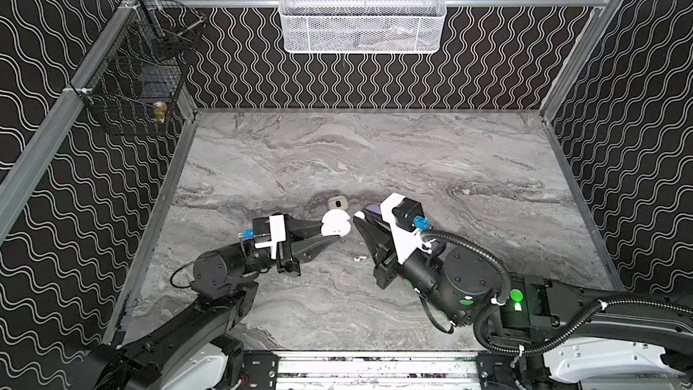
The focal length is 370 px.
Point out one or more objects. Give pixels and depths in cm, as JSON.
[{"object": "black wire basket", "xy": [131, 83], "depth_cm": 95.2}, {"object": "white wire mesh basket", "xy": [313, 21], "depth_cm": 103.9}]
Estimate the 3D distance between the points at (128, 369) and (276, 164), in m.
0.688
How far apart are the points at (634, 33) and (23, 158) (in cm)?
127.1
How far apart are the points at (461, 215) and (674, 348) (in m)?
0.567
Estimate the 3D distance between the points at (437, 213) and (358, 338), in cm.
37.4
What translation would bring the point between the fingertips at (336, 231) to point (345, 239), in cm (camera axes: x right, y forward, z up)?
1.5, 0.2, -1.4
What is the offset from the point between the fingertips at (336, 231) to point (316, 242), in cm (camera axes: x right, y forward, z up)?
-3.2, -1.8, -1.4
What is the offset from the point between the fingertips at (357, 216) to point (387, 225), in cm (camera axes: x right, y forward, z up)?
3.7, -9.8, 0.5
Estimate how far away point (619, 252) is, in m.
0.939
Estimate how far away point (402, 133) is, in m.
1.175
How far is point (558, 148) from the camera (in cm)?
120.1
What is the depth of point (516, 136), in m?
1.174
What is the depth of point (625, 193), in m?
0.904
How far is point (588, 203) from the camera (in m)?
1.057
